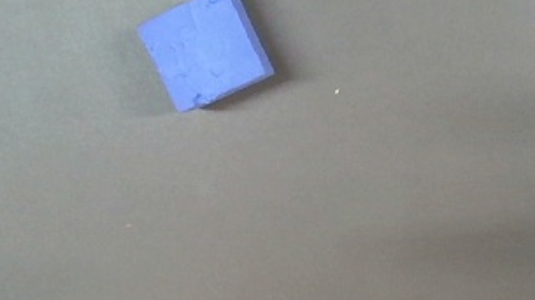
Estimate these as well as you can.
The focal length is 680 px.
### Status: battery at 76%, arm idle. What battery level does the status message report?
The battery is at 76%.

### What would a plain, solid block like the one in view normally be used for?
Stacking or grasping practice

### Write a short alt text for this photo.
A blue-purple block with a worn surface sits on a plain grey-brown surface.

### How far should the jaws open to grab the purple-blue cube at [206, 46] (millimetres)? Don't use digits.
Sixty-five millimetres

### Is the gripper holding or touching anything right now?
No, nothing visible

